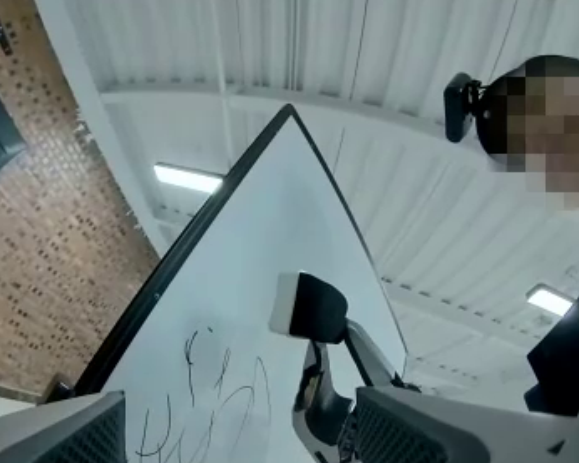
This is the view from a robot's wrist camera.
Which is farther away in this picture, the surface at (235, 450) or the surface at (397, 166)?
The surface at (397, 166) is further.
How far is the surface at (437, 370) from where the picture was taken?
The depth is 4.01 m.
Compute the norm of the vector from the surface at (437, 370) to the surface at (71, 308).
Around 5.74 m.
I wonder if the surface at (71, 308) is further away from the camera than the surface at (230, 398). Yes or no?
yes
What's the range from the camera to the surface at (168, 172)?
Around 2.01 m.
What is the Euclidean distance between the surface at (397, 166) and the surface at (230, 398)?
About 1.91 m, straight-line.
